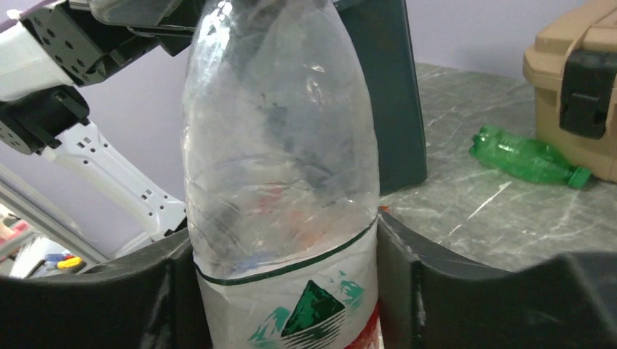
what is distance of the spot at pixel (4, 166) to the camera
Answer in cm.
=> Roughly 61.7 cm.
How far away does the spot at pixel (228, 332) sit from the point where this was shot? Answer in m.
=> The camera is 0.088 m from the spot at pixel (228, 332).
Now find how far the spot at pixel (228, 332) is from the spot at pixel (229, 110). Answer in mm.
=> Somewhere around 61 mm.
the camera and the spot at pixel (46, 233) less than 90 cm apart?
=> yes
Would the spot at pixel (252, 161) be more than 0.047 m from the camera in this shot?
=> yes
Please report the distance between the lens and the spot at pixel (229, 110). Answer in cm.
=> The camera is 8.0 cm from the spot at pixel (229, 110).
